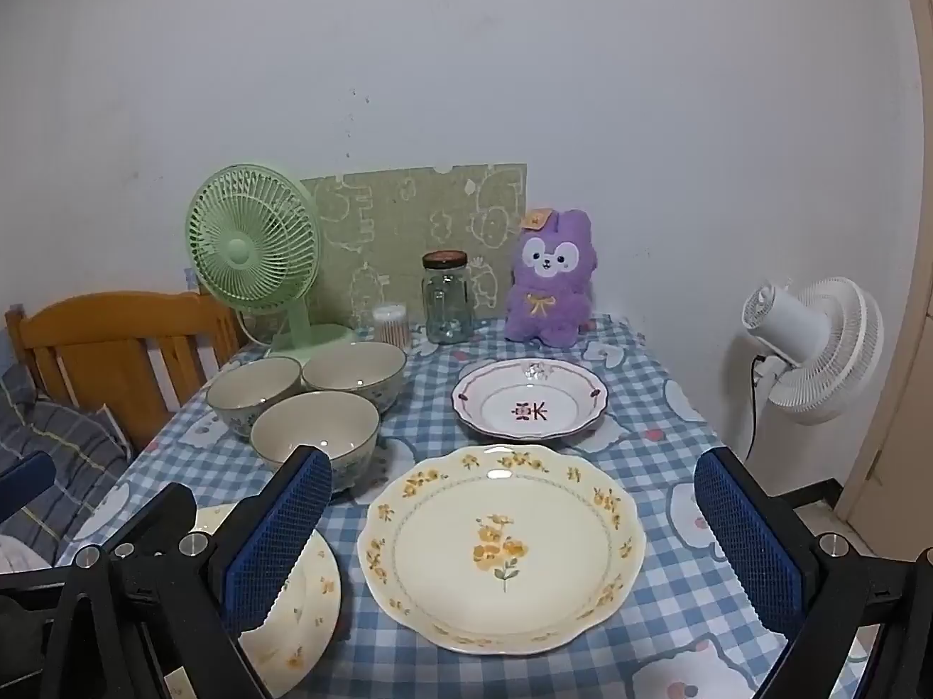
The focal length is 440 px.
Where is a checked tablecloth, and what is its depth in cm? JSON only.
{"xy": [516, 690], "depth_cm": 20.4}
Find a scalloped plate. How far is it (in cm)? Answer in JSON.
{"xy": [502, 548], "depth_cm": 31.6}
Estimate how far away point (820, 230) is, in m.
0.787
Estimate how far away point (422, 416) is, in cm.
51.1
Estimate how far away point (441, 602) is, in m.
0.262
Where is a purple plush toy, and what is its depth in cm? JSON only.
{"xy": [549, 286], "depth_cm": 66.9}
